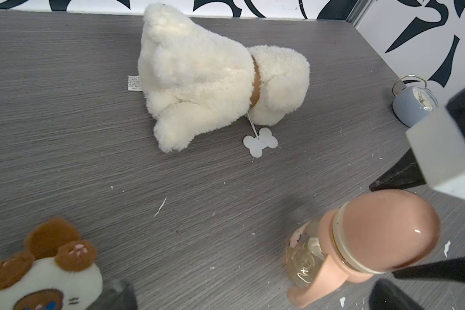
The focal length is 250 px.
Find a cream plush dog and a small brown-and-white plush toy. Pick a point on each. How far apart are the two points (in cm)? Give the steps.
Cream plush dog: pixel (208, 79), depth ≈ 28.4 cm
Small brown-and-white plush toy: pixel (41, 286), depth ≈ 18.3 cm
Offset across the image ≈ 20.4 cm
Depth offset = 28.4 − 18.3 = 10.1 cm
Straight-line distance = √(offset across the image² + depth offset²) = √(20.4² + 10.1²) = 22.8 cm
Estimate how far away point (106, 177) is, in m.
0.278
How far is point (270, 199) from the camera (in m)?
0.335
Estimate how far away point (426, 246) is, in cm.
17.1
